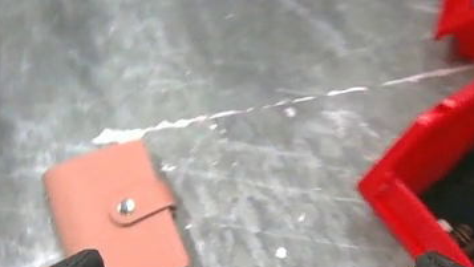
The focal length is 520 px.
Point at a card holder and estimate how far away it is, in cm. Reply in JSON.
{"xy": [113, 207], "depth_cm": 34.9}
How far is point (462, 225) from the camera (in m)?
0.360
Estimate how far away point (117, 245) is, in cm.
34.2
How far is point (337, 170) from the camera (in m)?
0.387
